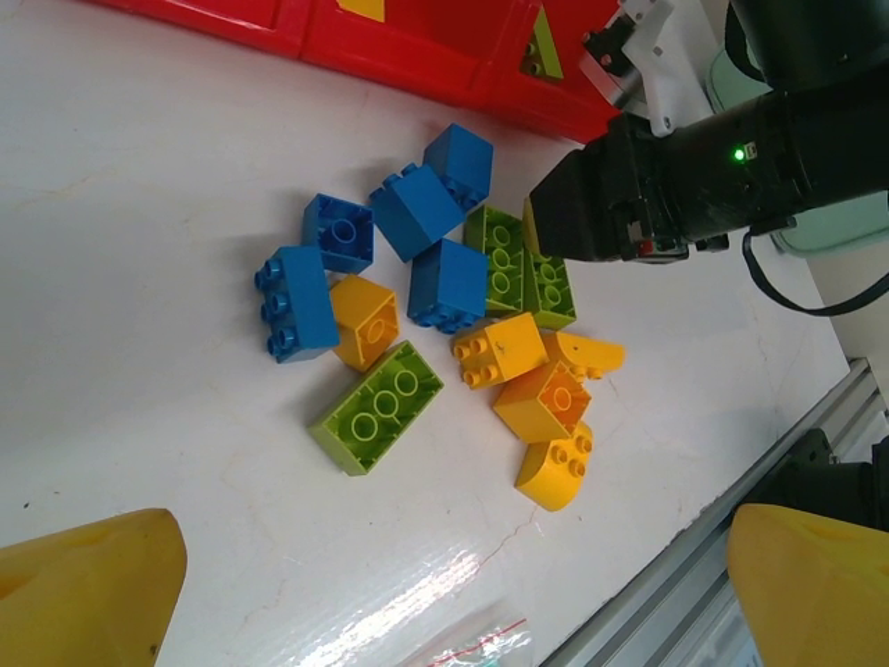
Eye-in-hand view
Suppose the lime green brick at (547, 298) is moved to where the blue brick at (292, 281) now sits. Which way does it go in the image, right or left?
Left

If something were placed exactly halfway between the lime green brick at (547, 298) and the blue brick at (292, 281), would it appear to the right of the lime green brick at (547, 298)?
No

